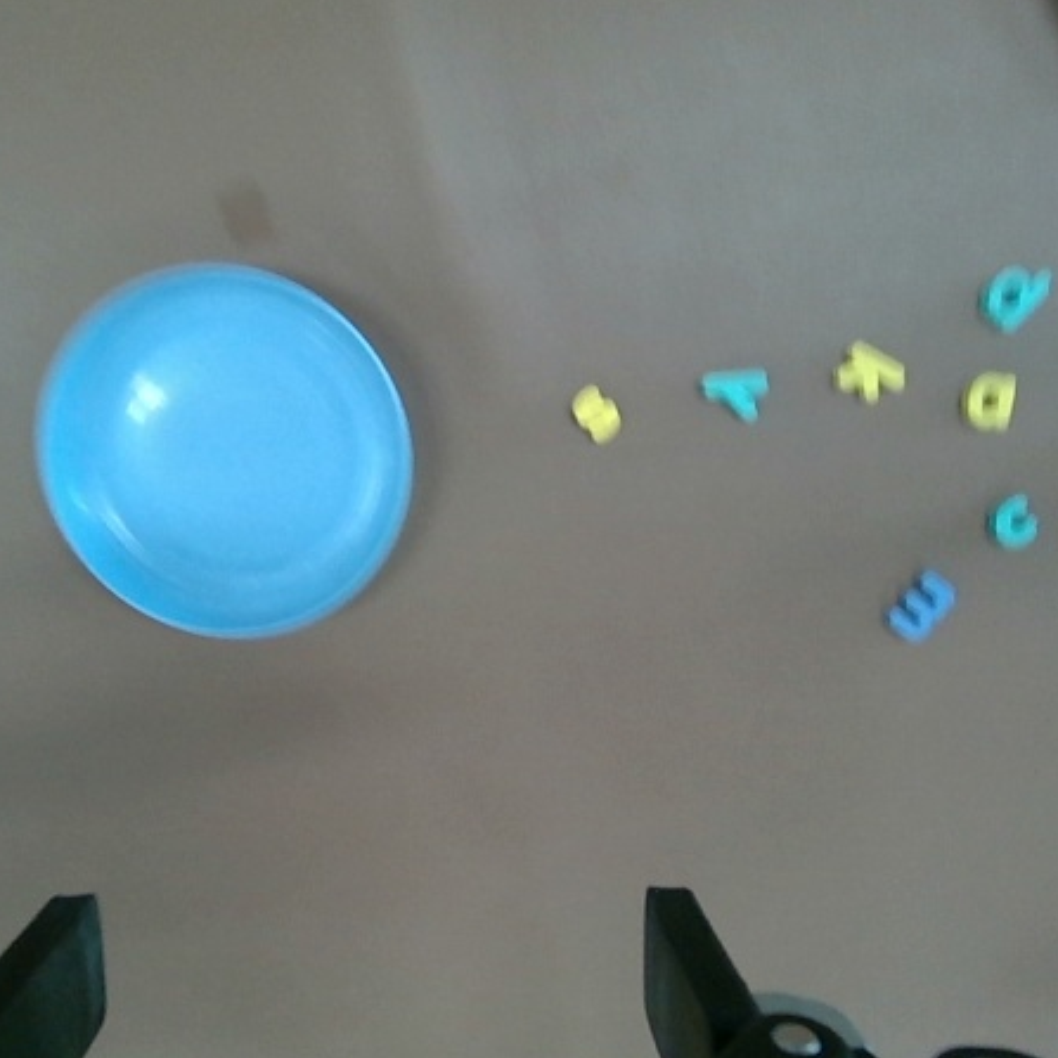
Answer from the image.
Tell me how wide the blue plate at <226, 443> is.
19.9 cm.

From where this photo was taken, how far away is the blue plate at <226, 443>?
51.1 cm.

